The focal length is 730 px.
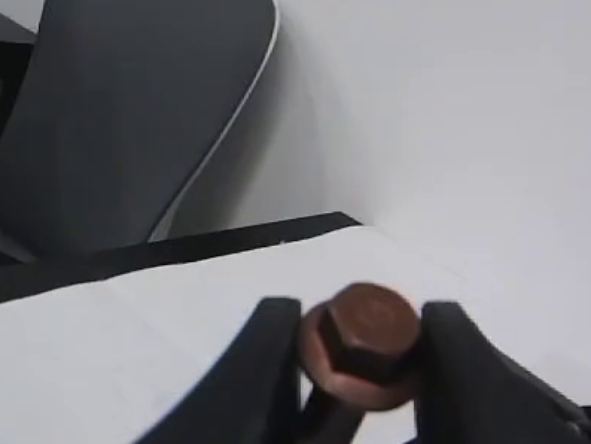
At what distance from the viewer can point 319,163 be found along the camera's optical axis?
98.5cm

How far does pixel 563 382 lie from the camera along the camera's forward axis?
2.272ft

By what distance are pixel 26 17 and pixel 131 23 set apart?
0.436 meters

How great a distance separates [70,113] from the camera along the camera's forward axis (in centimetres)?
110.4

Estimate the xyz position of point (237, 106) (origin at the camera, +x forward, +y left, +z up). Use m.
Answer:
(0.918, 0.073, 0.145)

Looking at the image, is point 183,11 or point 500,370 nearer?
point 500,370

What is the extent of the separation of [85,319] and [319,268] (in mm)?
266

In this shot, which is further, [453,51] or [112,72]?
[112,72]

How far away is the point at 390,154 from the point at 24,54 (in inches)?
30.32

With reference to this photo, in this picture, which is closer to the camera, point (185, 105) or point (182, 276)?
point (182, 276)

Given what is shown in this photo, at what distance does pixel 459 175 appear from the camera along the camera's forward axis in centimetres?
84.9

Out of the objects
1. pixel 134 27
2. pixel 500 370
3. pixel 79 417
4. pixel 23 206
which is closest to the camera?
pixel 500 370

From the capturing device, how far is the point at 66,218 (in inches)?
43.43

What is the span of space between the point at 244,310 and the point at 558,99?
0.395 meters

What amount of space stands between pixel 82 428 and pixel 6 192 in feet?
2.628

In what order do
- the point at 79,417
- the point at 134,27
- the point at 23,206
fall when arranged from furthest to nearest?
1. the point at 23,206
2. the point at 134,27
3. the point at 79,417

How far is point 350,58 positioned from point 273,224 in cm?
23.8

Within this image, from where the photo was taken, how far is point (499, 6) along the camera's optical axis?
781 millimetres

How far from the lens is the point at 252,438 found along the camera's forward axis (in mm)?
81

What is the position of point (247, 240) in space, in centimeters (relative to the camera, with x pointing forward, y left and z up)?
(80.7, 5.1, -2.0)

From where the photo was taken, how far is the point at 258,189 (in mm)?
1068

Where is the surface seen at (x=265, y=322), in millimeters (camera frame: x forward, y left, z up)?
(107, 4, -14)

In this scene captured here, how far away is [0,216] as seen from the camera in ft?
4.060
